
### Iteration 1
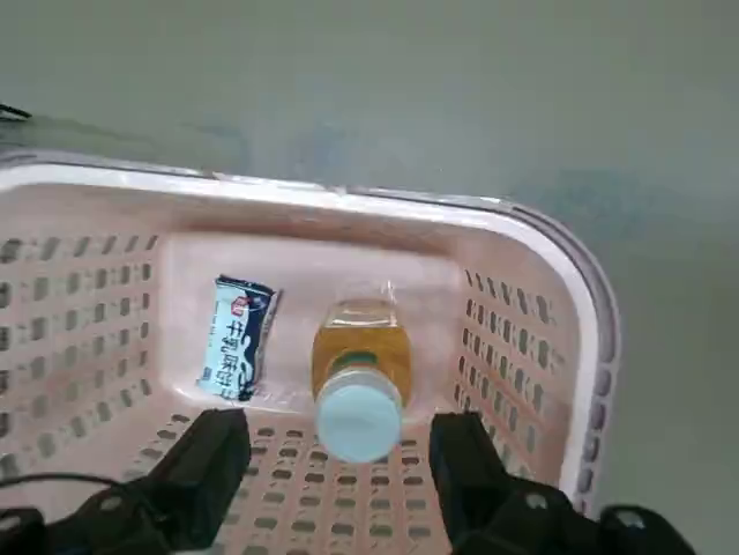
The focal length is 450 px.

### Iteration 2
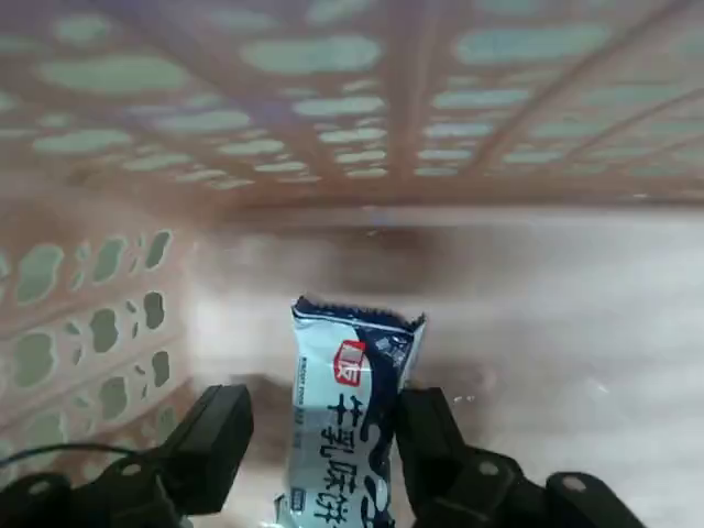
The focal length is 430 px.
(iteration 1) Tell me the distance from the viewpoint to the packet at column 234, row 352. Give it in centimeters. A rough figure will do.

33 centimetres.

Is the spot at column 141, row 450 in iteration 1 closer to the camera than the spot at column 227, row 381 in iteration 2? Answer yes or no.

No.

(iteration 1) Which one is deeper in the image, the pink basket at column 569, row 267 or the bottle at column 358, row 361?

The bottle.

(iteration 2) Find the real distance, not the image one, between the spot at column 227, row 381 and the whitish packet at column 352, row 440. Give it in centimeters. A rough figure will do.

6 centimetres.

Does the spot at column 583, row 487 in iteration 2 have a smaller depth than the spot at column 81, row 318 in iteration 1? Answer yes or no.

Yes.

